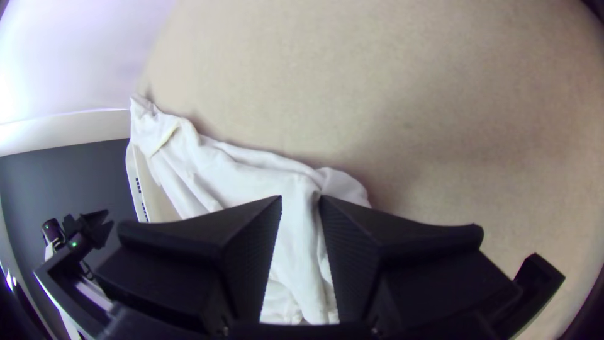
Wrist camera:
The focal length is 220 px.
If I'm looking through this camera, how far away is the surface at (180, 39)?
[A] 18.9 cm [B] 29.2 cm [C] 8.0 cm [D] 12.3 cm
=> [B]
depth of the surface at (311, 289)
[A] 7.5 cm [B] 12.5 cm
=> [B]
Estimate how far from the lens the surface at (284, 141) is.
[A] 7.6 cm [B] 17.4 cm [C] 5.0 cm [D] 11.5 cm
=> [B]
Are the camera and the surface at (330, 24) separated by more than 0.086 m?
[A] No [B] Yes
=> [B]
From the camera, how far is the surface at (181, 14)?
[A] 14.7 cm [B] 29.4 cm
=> [B]
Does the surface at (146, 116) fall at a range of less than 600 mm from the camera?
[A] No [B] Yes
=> [B]
